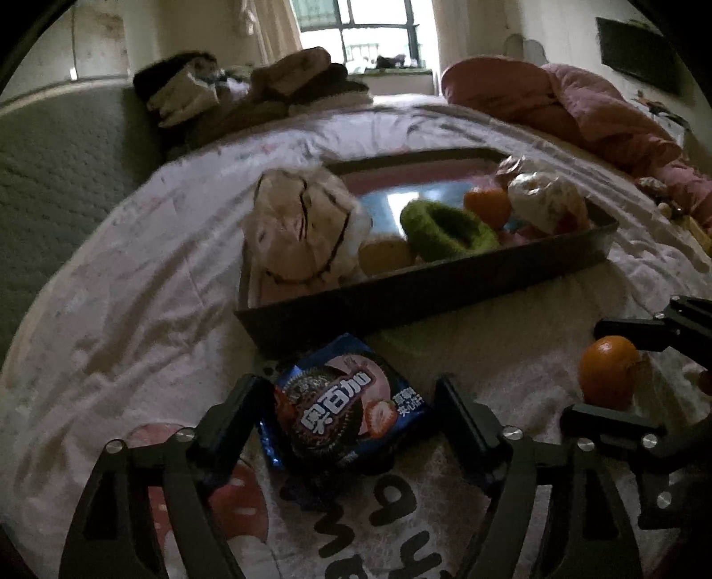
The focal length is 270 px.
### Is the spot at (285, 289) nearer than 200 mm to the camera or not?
yes

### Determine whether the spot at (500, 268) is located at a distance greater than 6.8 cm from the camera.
yes

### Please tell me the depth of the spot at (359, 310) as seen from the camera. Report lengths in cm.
13.8 cm

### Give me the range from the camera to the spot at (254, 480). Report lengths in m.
0.095 m

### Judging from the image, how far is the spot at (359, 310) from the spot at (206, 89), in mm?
1281 mm

